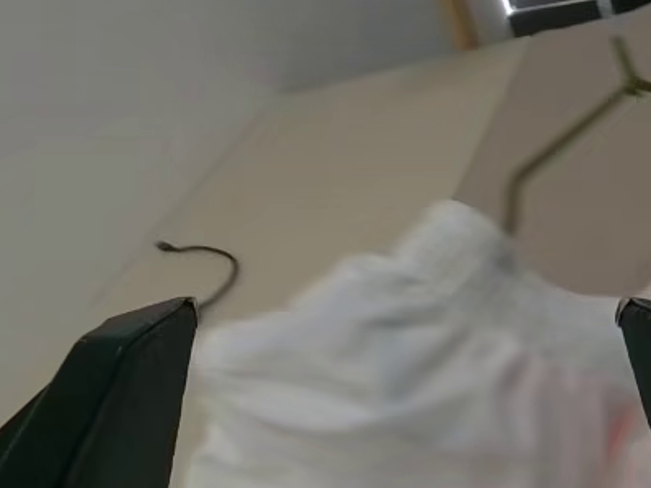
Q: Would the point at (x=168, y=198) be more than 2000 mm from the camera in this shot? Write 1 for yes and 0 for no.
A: 0
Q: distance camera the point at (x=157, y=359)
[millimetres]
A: The camera is 86 mm from the point at (x=157, y=359).
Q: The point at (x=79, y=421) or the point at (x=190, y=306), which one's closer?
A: The closer one is the point at (x=79, y=421).
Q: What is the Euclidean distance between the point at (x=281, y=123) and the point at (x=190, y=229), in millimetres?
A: roughly 234 mm
